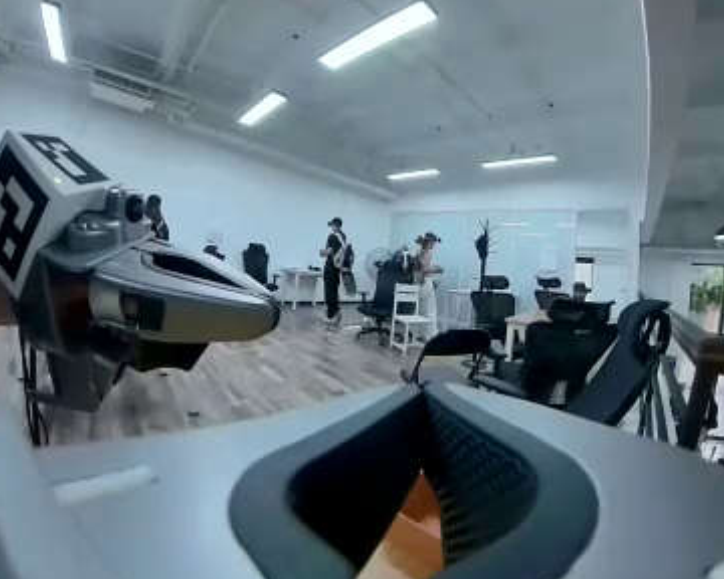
Depth to the spot at (204, 79), please.
a) 8.20 m b) 4.11 m
b) 4.11 m
the camera and the spot at (600, 123) more than 7 m apart?
a) Yes b) No
b) No
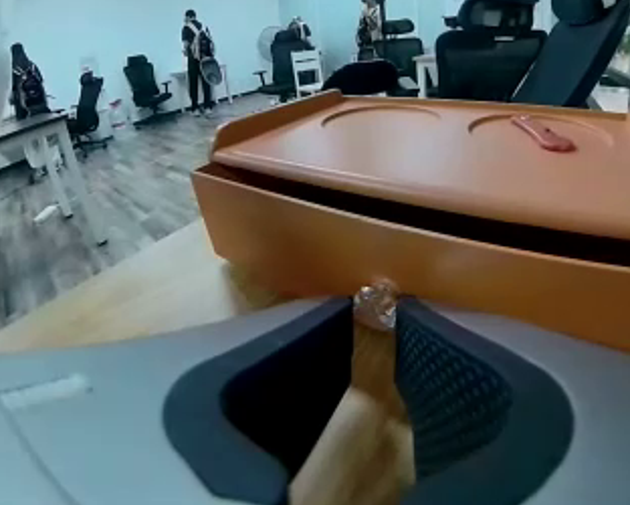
Depth to the spot at (316, 19), please.
a) 4.47 m b) 1.14 m c) 2.84 m d) 1.80 m
a) 4.47 m
the camera and the spot at (219, 15) more than 9.4 m apart?
a) Yes b) No
b) No
